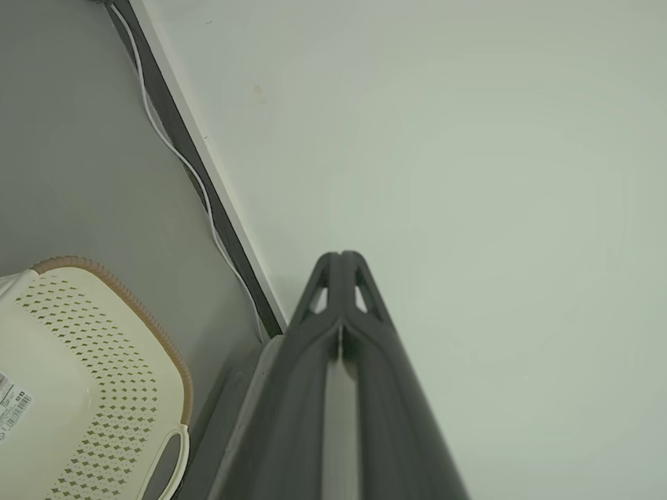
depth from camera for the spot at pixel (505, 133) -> 0.547 metres
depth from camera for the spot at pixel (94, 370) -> 0.452 metres
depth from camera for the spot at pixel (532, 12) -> 0.449 metres
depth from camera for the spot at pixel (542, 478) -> 1.142 metres
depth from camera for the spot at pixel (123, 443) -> 0.445 metres
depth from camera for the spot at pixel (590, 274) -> 0.664 metres
